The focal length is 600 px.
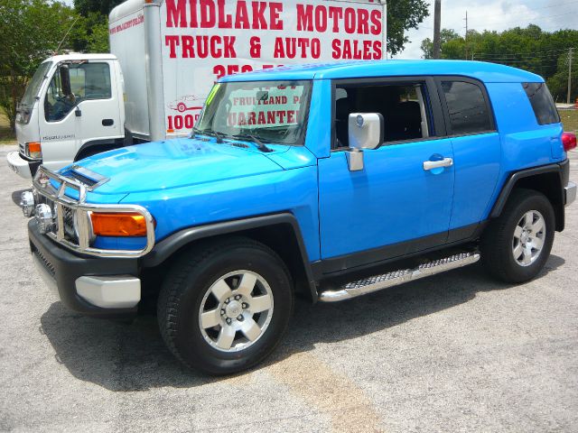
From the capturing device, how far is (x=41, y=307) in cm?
489

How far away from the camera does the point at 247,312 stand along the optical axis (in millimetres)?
3721

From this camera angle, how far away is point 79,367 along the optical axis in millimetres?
3859

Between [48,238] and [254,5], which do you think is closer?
[48,238]

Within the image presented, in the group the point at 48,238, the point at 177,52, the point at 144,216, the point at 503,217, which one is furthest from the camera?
the point at 177,52

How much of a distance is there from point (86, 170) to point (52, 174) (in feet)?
0.86

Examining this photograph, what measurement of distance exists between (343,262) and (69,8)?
20.8 m

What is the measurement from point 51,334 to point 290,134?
2263 millimetres

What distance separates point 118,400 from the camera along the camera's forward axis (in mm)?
3445

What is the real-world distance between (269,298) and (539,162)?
2794 millimetres

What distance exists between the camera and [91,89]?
8859mm

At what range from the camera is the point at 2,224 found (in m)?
7.81

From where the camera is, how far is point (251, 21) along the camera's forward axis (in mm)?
8141

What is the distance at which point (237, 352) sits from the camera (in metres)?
3.68

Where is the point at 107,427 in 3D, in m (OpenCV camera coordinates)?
(-0.96, 1.11, 3.16)

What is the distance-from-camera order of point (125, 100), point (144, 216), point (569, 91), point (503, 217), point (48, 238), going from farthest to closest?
1. point (569, 91)
2. point (125, 100)
3. point (503, 217)
4. point (48, 238)
5. point (144, 216)

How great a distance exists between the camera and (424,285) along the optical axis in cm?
534

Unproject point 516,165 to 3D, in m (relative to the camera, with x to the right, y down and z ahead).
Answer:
(1.85, -0.42, 4.91)

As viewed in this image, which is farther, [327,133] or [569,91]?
[569,91]

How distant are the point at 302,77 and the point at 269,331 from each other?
172 cm

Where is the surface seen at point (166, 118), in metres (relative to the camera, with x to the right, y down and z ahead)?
(-1.60, -1.28, 7.85)

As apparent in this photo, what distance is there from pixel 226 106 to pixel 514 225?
8.43ft

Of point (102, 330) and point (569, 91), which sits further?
point (569, 91)
